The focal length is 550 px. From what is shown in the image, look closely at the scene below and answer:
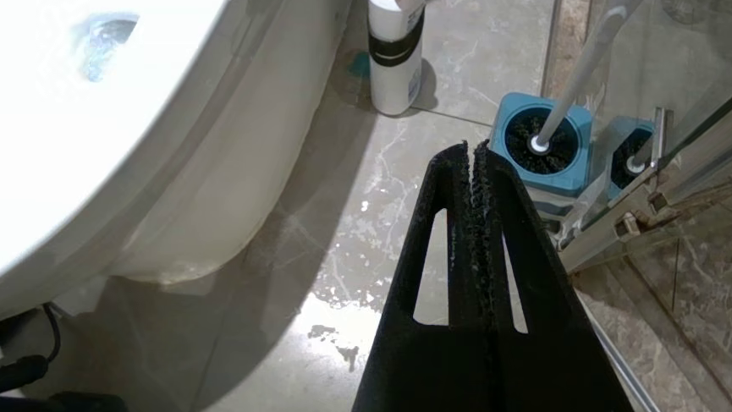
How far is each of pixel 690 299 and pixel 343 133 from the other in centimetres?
47.3

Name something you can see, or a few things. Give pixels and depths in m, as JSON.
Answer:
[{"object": "toilet bowl", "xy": [1, 80], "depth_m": 0.503}]

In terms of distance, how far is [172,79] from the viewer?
0.322 metres

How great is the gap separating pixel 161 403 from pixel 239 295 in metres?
0.139

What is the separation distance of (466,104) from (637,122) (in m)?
0.342

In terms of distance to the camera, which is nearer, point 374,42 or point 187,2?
point 187,2

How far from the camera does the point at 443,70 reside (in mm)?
746

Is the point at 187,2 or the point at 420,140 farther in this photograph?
the point at 420,140

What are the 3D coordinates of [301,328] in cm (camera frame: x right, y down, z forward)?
(-7.4, 14.1, 64.2)

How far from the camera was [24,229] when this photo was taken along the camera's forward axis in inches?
11.59

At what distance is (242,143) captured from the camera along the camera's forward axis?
55.2 centimetres

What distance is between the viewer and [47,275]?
0.329 meters

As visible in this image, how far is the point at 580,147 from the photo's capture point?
1.722 ft

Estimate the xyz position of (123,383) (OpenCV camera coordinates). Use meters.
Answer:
(-0.270, 0.197, 0.635)

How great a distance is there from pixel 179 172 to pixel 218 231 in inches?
7.99

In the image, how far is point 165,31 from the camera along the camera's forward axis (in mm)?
332

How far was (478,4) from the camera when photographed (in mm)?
781

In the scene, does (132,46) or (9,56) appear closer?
(132,46)
